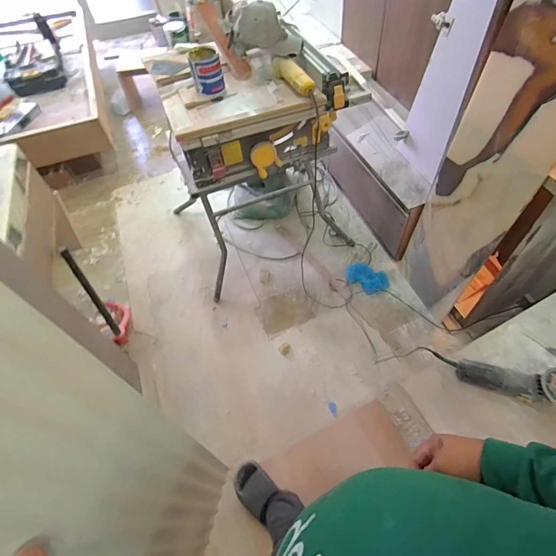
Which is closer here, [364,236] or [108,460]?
[108,460]

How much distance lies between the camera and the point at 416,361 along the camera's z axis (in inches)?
55.21

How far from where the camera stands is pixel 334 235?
5.790 feet

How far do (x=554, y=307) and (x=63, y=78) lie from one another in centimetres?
269.5

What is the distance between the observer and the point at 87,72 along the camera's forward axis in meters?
2.12

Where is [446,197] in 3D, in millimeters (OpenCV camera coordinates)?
(603, -291, 1216)

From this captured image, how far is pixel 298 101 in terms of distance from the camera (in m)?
1.09

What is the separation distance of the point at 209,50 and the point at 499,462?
1229 millimetres

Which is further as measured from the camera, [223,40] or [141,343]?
[141,343]

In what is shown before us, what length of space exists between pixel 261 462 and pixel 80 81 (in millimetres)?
2337

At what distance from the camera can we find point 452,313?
1466 millimetres

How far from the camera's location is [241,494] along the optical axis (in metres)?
1.23

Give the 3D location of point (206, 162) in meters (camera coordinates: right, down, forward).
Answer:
(-0.252, -0.415, 1.266)

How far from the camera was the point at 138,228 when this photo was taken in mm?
1971

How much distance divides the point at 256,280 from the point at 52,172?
1.30 metres

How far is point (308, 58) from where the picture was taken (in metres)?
1.12

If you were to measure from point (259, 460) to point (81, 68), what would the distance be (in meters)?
2.42

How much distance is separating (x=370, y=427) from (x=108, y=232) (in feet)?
5.25

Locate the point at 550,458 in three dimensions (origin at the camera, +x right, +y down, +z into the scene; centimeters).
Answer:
(32.4, 21.3, 41.5)

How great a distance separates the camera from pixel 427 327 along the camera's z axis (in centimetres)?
149.6

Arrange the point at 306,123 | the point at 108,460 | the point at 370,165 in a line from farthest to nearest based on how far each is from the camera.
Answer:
the point at 370,165
the point at 306,123
the point at 108,460

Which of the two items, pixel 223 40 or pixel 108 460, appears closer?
pixel 108 460

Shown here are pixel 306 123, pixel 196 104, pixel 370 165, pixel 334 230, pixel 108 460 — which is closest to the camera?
pixel 108 460
